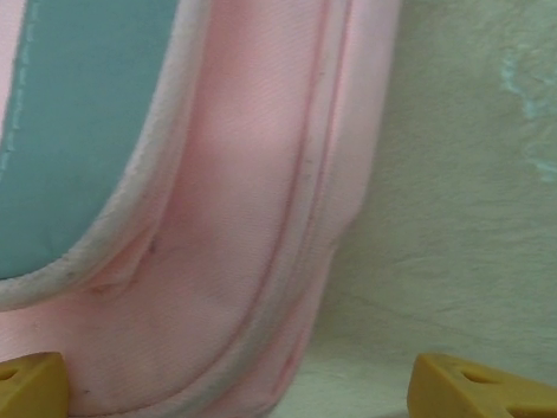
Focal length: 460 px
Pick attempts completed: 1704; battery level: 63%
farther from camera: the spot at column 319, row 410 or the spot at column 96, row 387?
The spot at column 319, row 410.

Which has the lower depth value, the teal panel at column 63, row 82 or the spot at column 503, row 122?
The teal panel at column 63, row 82.

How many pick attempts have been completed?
1704 pick attempts have been completed.

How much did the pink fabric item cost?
Can't tell from the photo.

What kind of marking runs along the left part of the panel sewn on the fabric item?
A line of pale stitching.

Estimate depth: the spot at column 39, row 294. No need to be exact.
8 centimeters.

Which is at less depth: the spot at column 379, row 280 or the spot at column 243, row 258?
The spot at column 243, row 258.

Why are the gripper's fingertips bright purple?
They aren't purple; they're yellow-orange.

